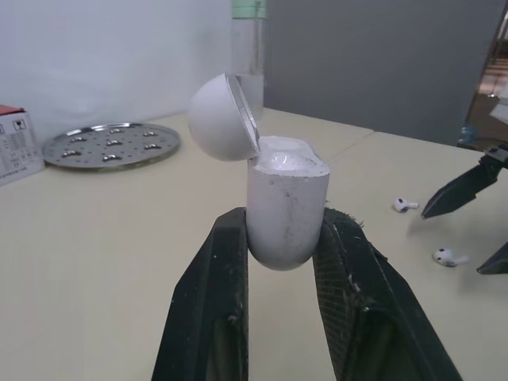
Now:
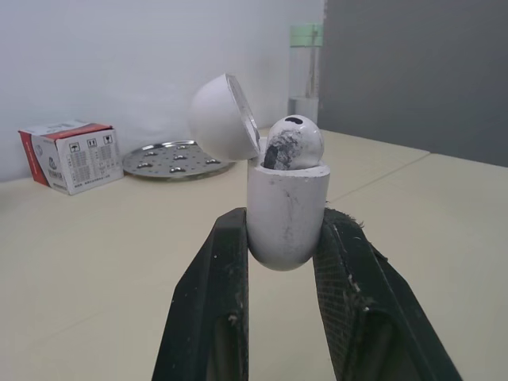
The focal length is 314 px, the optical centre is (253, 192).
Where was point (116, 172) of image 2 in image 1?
[34, 164]
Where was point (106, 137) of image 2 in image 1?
[17, 122]
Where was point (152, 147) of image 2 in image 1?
[79, 131]
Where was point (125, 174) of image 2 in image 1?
[46, 165]
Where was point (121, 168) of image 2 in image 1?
[41, 158]
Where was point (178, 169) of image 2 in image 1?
[113, 157]
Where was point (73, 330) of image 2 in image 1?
out of view
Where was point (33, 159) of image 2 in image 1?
out of view
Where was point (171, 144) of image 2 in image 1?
[103, 127]
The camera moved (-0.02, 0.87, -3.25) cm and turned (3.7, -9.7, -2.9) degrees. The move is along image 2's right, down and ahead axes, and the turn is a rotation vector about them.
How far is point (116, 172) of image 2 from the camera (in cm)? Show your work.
Match in image 1: (34, 164)
Lens distortion: small
Corrected for the turn = (34, 164) rotated by (-3.7, 9.7, 2.9) degrees = (107, 177)
Parallax in x = 107 - 116 = -9 px, too small to triangulate
Depth ~ 49.1 cm
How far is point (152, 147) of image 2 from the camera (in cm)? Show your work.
Match in image 1: (79, 131)
Lens distortion: small
Corrected for the turn = (79, 131) rotated by (-3.7, 9.7, 2.9) degrees = (147, 149)
Parallax in x = 147 - 152 = -5 px, too small to triangulate
Depth ~ 62.5 cm
